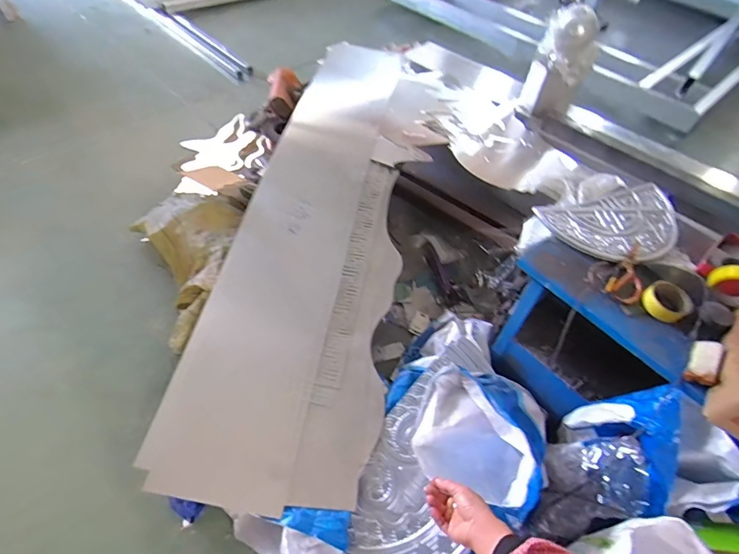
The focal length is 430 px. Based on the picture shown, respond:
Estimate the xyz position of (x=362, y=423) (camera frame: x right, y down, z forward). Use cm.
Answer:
(-1.9, 43.7, 127.2)

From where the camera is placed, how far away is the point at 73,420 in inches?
51.24

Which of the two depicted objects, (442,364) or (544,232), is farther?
(442,364)

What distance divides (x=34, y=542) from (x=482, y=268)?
163.8cm

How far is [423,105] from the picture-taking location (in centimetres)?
202.5

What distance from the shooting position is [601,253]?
1.052m

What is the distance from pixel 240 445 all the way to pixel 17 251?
1495 mm

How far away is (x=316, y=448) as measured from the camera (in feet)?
4.073

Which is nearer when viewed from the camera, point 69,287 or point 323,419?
point 323,419

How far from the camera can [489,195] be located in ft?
6.067

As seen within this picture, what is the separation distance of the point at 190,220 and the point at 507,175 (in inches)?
50.60

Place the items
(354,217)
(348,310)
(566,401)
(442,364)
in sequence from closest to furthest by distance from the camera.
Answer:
(566,401), (442,364), (348,310), (354,217)

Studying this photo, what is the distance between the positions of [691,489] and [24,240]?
8.295ft

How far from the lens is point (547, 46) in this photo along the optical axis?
6.331ft

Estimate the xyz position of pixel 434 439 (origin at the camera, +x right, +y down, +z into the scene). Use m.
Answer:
(0.153, 0.384, 1.007)

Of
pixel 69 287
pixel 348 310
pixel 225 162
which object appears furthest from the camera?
pixel 225 162

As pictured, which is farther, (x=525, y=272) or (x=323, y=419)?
(x=323, y=419)

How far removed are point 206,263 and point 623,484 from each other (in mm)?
1410

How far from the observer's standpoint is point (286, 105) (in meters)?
2.213

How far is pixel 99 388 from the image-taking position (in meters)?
1.369

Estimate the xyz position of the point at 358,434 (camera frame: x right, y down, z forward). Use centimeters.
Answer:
(-3.4, 46.6, 126.0)

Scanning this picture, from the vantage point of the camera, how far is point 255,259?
1.514m

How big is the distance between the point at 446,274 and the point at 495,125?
2.584 ft
